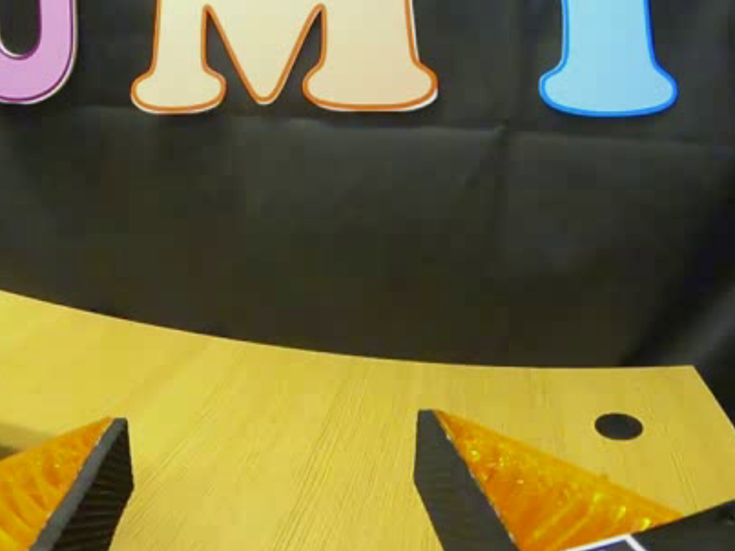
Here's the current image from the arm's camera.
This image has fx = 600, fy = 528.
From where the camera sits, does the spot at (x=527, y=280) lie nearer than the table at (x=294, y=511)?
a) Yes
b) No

b)

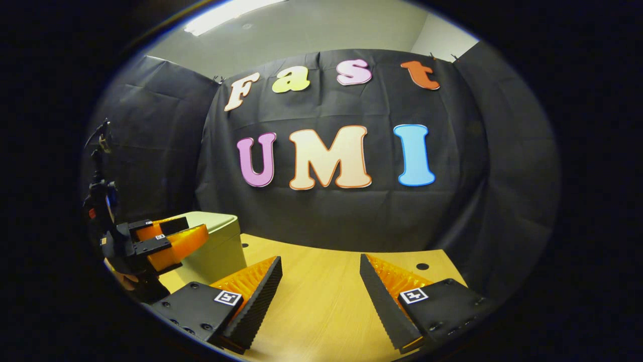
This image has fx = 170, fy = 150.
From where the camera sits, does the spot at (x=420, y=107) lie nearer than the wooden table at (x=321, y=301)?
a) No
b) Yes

a)

